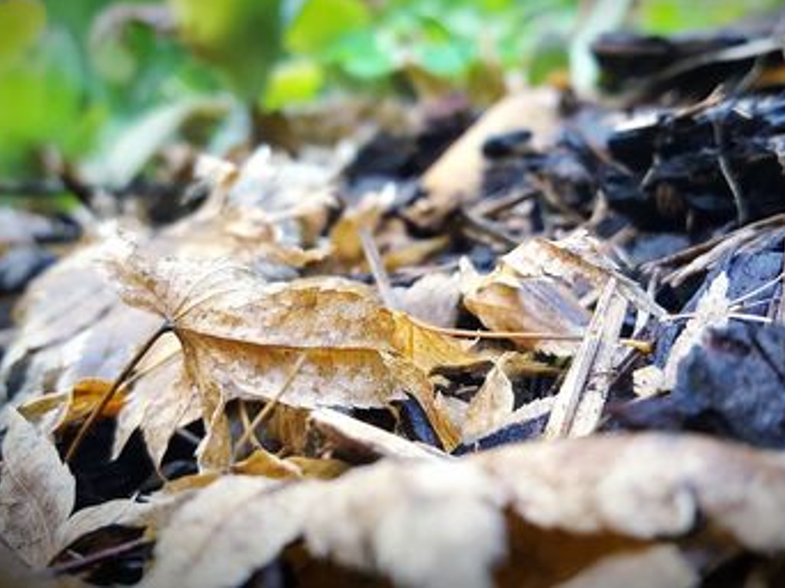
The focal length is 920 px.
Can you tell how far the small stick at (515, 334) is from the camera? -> 161 millimetres.
